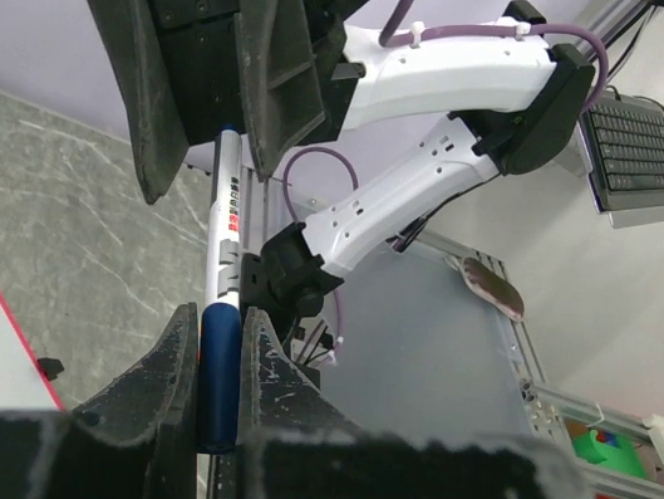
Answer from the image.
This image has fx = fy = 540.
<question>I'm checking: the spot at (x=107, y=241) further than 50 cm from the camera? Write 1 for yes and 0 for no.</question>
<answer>1</answer>
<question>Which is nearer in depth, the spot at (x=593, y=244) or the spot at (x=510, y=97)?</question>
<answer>the spot at (x=510, y=97)</answer>
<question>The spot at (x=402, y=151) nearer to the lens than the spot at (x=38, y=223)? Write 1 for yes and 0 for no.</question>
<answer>0</answer>
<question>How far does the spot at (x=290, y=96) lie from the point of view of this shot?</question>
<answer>22.5 cm</answer>
